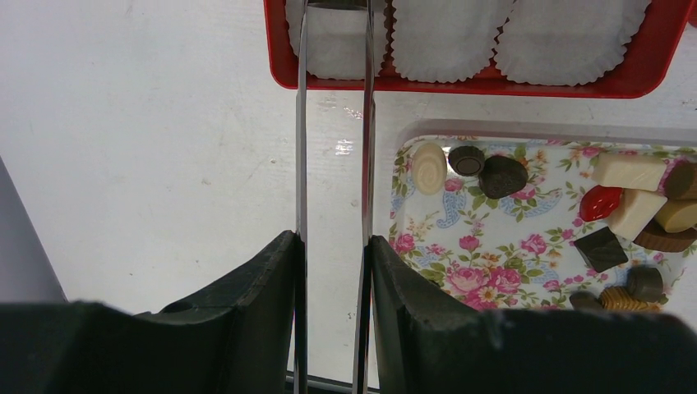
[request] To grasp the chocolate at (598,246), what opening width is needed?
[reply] 2.6 cm.
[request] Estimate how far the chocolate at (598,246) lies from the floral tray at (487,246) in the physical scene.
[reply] 7.6 cm.
